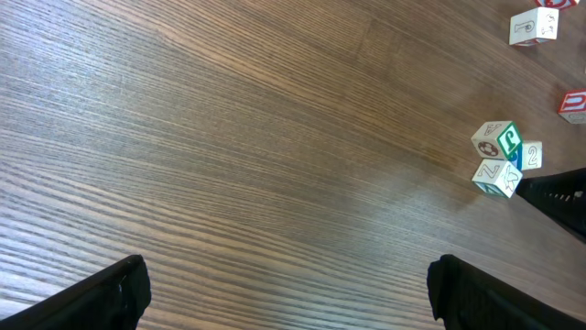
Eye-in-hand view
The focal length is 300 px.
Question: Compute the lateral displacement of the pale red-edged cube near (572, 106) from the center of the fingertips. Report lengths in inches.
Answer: Close to 13.3 in to the right.

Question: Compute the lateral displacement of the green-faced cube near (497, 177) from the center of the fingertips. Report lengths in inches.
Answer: Close to 8.5 in to the right.

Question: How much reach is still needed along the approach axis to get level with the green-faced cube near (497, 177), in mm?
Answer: About 202 mm along the axis.

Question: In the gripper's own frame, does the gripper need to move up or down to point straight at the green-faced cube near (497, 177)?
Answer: Shift down.

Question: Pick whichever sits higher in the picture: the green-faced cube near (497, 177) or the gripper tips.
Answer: The green-faced cube near (497, 177) is higher in the picture.

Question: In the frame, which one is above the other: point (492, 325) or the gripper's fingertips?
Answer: In the frame, the gripper's fingertips are above point (492, 325).

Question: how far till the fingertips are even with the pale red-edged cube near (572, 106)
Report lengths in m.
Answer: 0.281 m ahead.

